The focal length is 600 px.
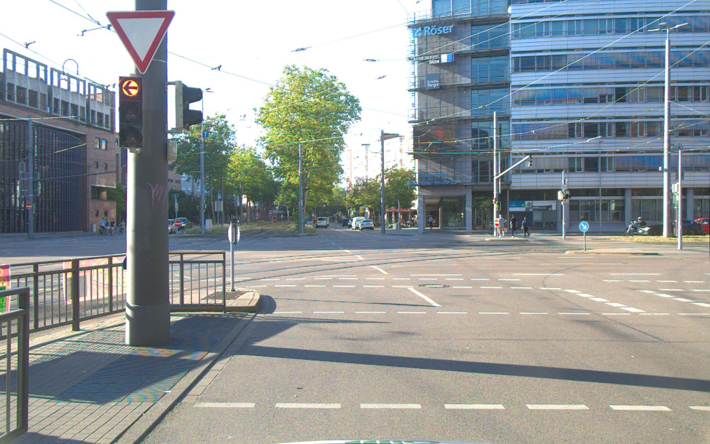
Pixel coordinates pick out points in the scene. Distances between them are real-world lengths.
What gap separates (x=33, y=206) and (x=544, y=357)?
6290cm

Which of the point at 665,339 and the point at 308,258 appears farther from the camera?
the point at 308,258

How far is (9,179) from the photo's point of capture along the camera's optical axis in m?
64.6

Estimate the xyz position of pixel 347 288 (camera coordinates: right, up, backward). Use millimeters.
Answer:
(-316, -1525, -13692)

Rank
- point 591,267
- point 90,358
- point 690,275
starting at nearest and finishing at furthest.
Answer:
point 90,358 → point 690,275 → point 591,267

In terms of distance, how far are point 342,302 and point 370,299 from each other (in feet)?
2.18

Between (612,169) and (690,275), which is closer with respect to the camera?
(690,275)

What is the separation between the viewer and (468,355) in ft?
22.9

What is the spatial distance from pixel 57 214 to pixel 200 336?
7197 centimetres

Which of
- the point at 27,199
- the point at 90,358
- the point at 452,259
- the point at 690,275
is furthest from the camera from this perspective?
the point at 27,199

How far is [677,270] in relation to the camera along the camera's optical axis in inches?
718

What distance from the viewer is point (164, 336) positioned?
740 centimetres

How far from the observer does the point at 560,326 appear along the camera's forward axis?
8775mm

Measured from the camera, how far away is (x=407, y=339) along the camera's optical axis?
25.5 feet

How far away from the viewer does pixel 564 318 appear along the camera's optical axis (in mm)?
9555

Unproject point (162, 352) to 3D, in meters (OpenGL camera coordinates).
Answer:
(-2.36, -1.52, -7.11)

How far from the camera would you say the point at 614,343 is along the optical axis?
759 centimetres

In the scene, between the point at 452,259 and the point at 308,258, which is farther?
the point at 308,258

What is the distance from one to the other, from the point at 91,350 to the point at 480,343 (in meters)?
4.75

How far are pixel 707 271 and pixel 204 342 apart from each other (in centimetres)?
1615

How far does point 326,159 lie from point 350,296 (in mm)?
65850

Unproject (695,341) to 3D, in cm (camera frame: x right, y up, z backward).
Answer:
(446, -156, -796)

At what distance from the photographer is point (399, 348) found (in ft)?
23.9
